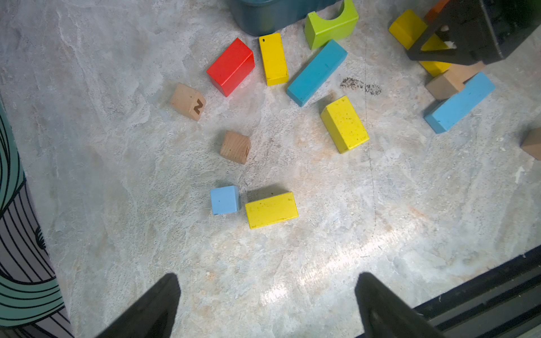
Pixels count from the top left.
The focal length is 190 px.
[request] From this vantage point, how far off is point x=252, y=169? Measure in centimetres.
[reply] 25.4 cm
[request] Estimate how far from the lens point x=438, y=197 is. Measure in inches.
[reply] 9.7 in
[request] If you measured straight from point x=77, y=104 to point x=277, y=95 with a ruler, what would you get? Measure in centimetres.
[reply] 28.5 cm
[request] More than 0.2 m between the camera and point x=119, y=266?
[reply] yes
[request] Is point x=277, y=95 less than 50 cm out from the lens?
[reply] yes
